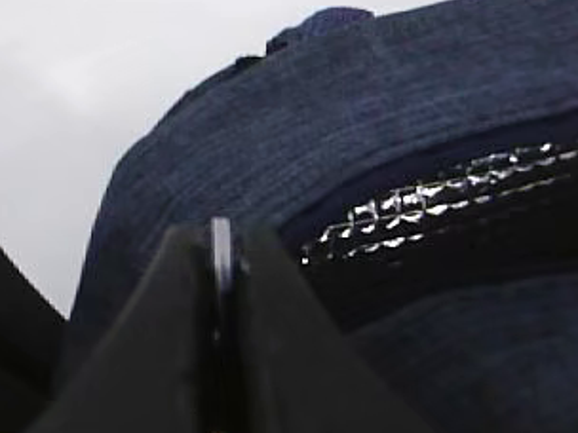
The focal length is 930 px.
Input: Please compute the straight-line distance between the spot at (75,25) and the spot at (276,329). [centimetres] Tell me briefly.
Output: The Euclidean distance from the spot at (75,25) to the spot at (276,329) measures 48 centimetres.
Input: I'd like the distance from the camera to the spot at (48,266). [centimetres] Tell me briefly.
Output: The spot at (48,266) appears at a camera distance of 40 centimetres.
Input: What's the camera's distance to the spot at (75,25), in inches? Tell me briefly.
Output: From the lens, the spot at (75,25) is about 21 inches away.
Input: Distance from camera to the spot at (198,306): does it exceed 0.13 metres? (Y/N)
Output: N
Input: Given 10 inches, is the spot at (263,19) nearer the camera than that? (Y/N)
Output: N
